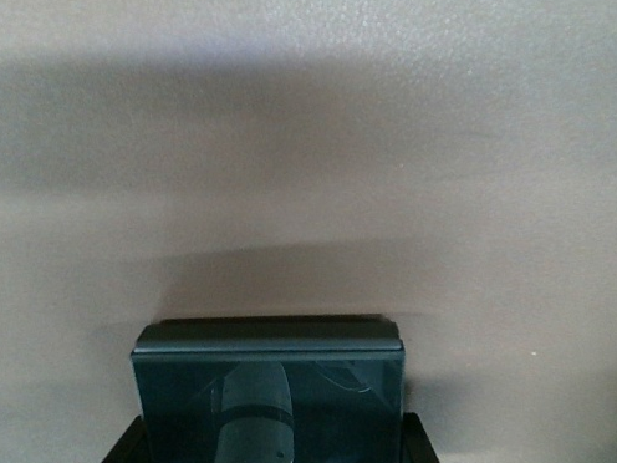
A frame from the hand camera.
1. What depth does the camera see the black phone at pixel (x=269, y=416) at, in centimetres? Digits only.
12.5
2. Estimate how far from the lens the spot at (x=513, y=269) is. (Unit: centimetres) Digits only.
12.4
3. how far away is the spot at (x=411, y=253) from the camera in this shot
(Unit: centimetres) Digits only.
12.3
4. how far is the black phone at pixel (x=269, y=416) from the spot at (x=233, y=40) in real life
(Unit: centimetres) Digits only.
9.2
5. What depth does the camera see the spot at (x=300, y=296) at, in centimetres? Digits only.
12.7
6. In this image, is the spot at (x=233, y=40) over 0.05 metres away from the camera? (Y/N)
Y.
